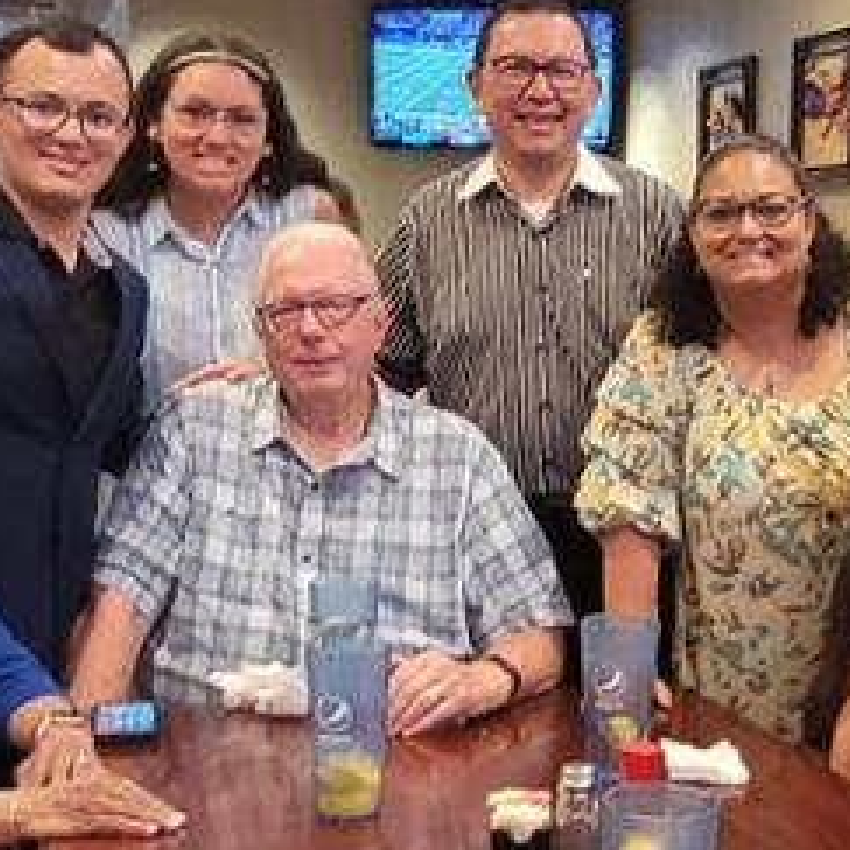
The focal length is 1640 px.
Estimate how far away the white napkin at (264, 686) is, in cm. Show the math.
Edges: (210, 685), (308, 685)
Physical size across the view: about 11.7 cm
Size in pixels = 308 - 210 = 98 px
Depth = focal length * physical size / size in pixels = 1640 * 11.7 / 98 = 195.8 cm
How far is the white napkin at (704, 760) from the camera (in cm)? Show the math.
Edges: (663, 763), (746, 763)
Physical size across the view: about 8.6 cm
Size in pixels = 746 - 663 = 83 px
Depth = focal length * physical size / size in pixels = 1640 * 8.6 / 83 = 169.9 cm
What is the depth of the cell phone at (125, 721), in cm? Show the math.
Edges: (90, 724), (160, 718)
Physical size across the view: about 8.0 cm
Size in pixels = sqrt((160 - 90)^2 + (724 - 718)^2) = 70 px
Depth = focal length * physical size / size in pixels = 1640 * 8.0 / 70 = 187.4 cm
